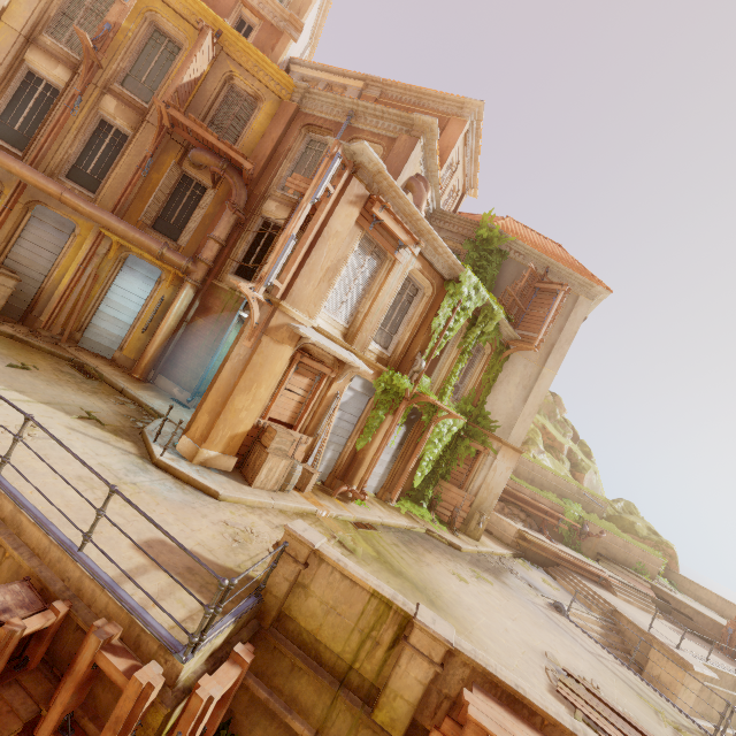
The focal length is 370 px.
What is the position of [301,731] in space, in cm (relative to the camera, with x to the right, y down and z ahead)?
(-95, 523, 529)

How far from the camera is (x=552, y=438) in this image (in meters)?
31.8

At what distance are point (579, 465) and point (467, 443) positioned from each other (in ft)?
70.5

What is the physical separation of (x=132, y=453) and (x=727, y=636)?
28463 mm

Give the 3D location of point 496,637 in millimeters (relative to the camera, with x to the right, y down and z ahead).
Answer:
(3060, 6435, 8781)

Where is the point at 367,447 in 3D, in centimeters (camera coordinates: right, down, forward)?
(-2, 281, 1294)

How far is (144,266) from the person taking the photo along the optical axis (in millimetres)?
13984

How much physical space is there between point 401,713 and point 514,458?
13181 millimetres

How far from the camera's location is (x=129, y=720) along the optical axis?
3.85 meters

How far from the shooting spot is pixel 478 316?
48.3 feet

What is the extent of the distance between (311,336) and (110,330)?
933 cm

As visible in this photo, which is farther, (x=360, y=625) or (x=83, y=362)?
(x=83, y=362)

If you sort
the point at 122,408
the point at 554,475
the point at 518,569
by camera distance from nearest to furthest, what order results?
the point at 122,408 → the point at 518,569 → the point at 554,475

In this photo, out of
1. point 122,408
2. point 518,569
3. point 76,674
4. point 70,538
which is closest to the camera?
point 76,674

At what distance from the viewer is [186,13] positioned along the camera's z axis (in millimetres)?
13188

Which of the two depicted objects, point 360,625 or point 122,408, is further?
point 122,408

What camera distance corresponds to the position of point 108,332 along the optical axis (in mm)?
13930

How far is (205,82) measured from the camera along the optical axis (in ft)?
45.3

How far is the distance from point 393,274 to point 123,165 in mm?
10655

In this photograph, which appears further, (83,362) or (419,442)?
(419,442)

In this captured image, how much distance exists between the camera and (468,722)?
4.47 meters

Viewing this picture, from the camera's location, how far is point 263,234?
1673 centimetres

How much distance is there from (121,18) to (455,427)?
18962mm
